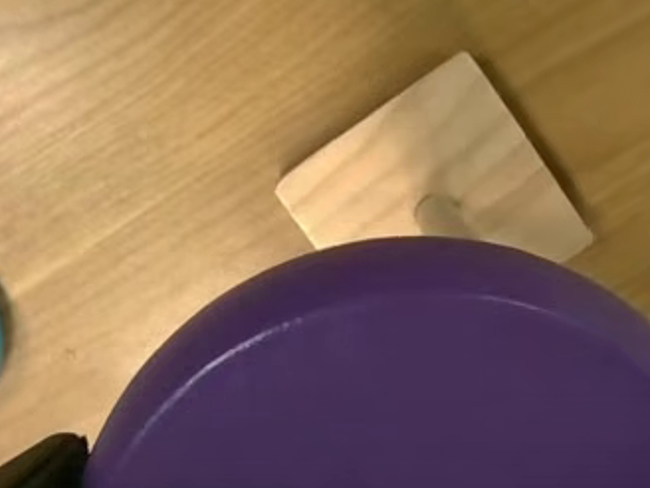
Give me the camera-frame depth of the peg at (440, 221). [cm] Roughly 26.7 centimeters.
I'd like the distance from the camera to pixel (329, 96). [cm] Roughly 28.8 centimeters.
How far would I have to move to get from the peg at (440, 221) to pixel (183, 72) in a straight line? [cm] Roughly 10.9 centimeters.
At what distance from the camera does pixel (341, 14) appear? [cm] Roughly 28.3 centimeters.
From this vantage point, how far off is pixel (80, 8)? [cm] Roughly 28.8 centimeters.
